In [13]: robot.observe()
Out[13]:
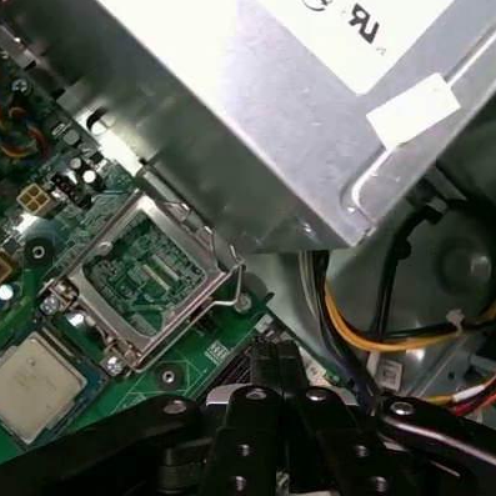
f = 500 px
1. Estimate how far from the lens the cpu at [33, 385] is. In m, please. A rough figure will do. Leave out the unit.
0.19
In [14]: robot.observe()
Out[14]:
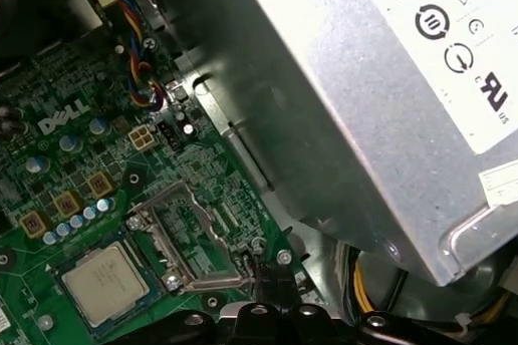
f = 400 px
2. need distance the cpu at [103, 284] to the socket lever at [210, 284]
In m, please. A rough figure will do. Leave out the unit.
0.05
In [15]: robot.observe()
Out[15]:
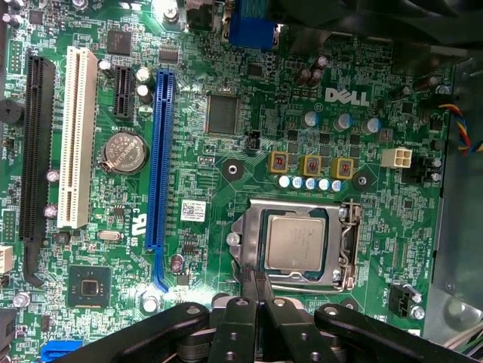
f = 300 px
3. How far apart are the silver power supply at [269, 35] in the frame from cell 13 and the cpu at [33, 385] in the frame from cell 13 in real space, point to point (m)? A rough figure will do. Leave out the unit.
0.18
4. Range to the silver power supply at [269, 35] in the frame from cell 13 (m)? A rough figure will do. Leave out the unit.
0.08
